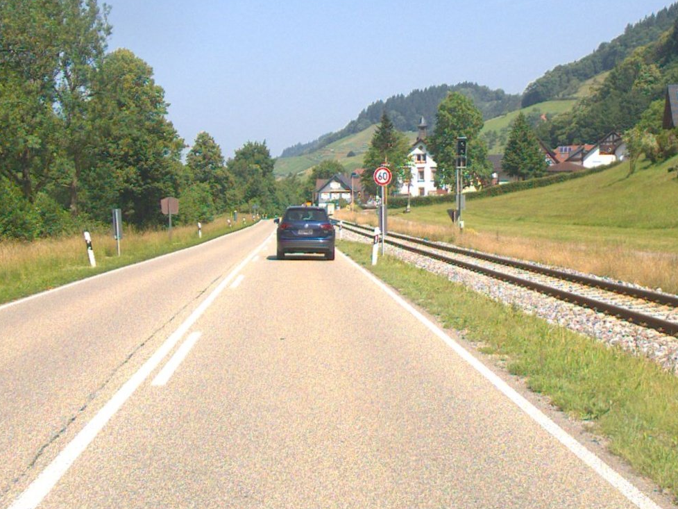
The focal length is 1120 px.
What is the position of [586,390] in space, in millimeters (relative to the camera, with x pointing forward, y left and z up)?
(9776, -2138, -1117)

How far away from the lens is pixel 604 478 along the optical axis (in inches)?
274

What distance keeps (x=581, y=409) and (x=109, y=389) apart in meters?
4.03

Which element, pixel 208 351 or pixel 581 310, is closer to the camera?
pixel 208 351

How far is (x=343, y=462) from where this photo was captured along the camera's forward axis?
23.3ft

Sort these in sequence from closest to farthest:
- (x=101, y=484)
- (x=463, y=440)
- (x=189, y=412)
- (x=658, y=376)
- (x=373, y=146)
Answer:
1. (x=101, y=484)
2. (x=463, y=440)
3. (x=189, y=412)
4. (x=658, y=376)
5. (x=373, y=146)

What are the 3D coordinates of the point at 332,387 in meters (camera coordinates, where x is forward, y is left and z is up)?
(10.13, 0.06, -1.13)

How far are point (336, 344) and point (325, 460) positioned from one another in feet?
20.8

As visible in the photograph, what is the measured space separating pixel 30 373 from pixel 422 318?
7288 mm

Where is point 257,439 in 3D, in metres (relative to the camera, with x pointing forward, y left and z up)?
(7.74, 0.56, -1.20)

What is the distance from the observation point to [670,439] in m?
7.94

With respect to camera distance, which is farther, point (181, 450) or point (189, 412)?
point (189, 412)

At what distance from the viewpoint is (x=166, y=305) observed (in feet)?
63.1

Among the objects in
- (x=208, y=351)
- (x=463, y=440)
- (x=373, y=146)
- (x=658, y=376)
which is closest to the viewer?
(x=463, y=440)

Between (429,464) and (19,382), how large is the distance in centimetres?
482

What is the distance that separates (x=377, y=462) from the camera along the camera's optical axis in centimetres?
706

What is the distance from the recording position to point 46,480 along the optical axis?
6.44 m

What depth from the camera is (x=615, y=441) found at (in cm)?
767

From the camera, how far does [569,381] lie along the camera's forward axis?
10.2m

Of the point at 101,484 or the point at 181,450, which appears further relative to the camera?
the point at 181,450

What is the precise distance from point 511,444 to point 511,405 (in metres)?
1.48

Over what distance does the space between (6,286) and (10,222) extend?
38734 mm

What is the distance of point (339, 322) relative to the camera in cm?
1613
